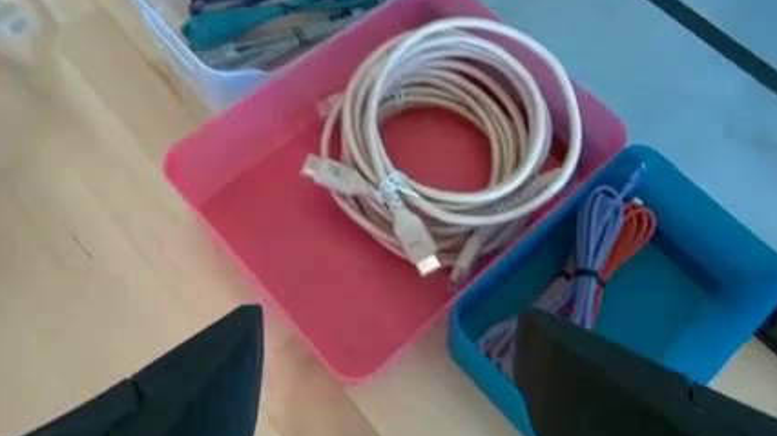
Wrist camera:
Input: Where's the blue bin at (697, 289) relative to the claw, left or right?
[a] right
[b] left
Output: a
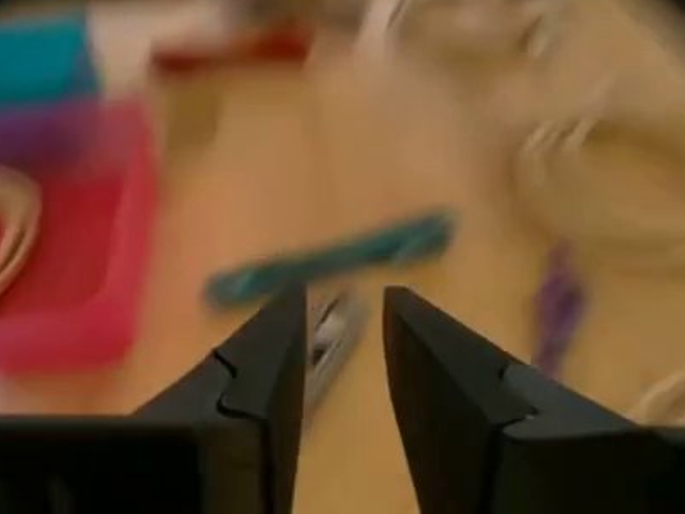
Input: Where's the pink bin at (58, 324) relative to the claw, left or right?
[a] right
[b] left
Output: b
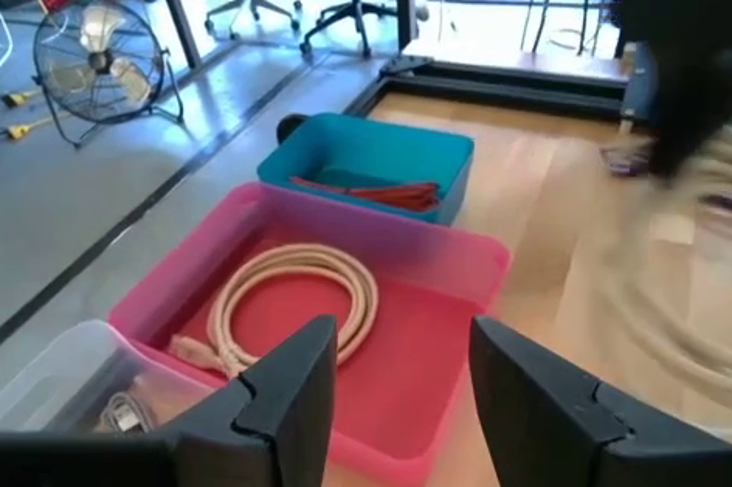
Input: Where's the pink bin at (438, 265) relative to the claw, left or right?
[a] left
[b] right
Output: b
